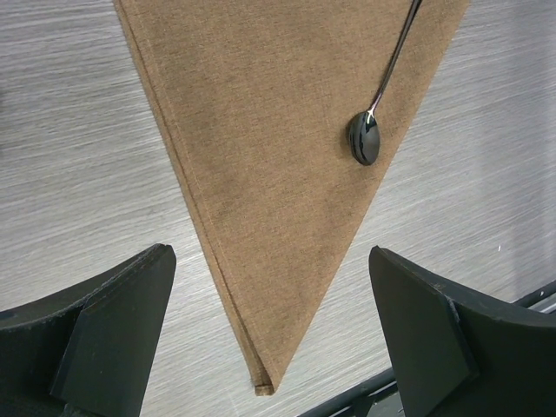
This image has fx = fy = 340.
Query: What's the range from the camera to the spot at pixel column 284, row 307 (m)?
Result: Approximately 0.341 metres.
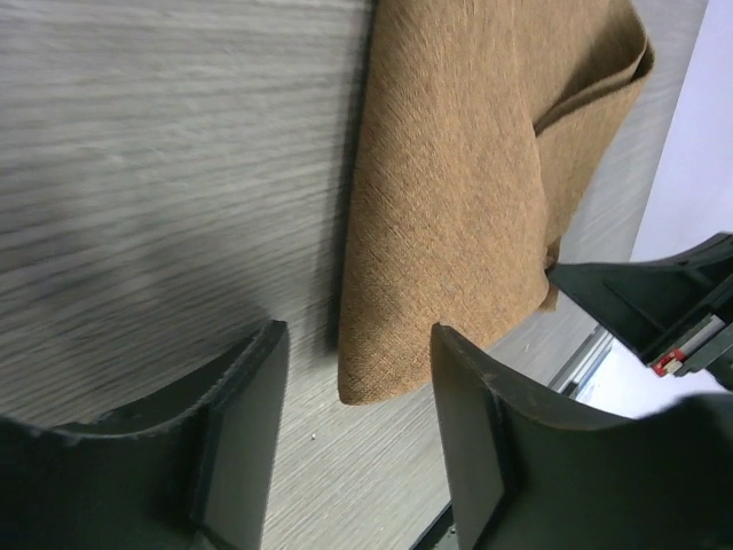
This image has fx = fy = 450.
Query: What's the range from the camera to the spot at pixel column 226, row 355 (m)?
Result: Approximately 0.108 metres.
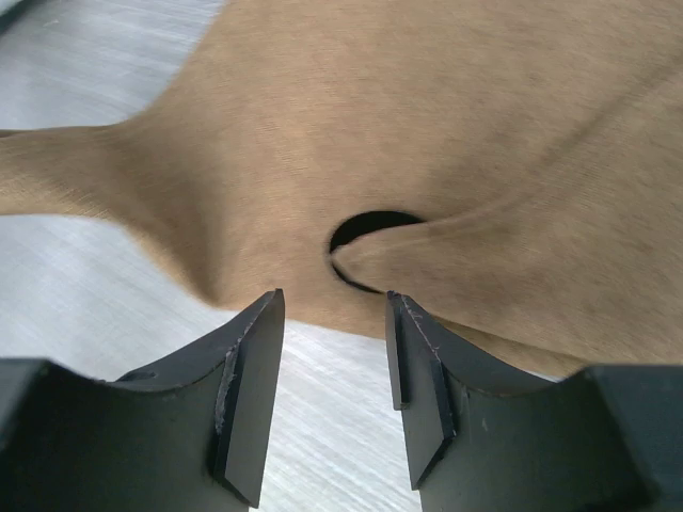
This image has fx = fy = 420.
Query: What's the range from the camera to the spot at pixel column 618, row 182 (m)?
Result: Approximately 0.158 metres.
